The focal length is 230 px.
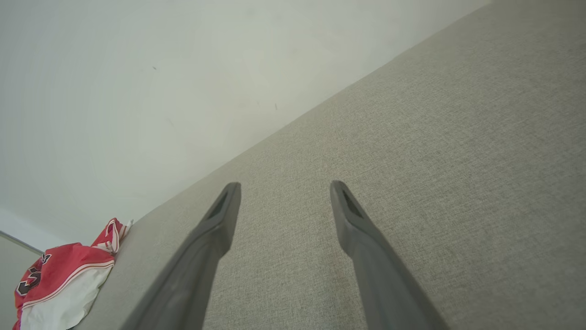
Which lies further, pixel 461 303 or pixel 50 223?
pixel 50 223

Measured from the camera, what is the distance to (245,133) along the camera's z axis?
62.8 cm

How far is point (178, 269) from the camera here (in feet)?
0.217

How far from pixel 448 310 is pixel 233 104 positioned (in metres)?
0.590

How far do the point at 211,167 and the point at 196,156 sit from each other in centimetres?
5.4

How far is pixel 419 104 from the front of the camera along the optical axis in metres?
0.239

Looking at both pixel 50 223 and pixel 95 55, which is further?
pixel 50 223

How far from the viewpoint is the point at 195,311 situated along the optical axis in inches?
2.48

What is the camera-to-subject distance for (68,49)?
50.6cm

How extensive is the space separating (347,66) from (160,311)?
583 millimetres

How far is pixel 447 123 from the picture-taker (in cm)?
20.1

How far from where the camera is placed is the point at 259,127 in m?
0.618

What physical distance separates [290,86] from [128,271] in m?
0.514

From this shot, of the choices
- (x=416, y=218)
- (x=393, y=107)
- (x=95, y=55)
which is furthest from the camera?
(x=95, y=55)

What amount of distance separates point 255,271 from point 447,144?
8.20 inches

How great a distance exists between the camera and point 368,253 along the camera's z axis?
73mm

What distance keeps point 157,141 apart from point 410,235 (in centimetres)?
70.6

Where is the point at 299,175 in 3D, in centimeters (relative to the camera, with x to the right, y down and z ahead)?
(0.7, -0.9, 27.5)

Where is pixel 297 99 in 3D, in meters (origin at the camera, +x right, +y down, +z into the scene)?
(0.011, -0.214, 0.572)

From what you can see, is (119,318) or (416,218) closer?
(416,218)

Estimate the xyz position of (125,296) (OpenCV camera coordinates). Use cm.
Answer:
(-25.7, 17.3, 33.0)

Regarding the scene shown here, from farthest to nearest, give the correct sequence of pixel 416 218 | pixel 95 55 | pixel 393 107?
pixel 95 55 > pixel 393 107 > pixel 416 218

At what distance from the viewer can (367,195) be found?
20.0 centimetres
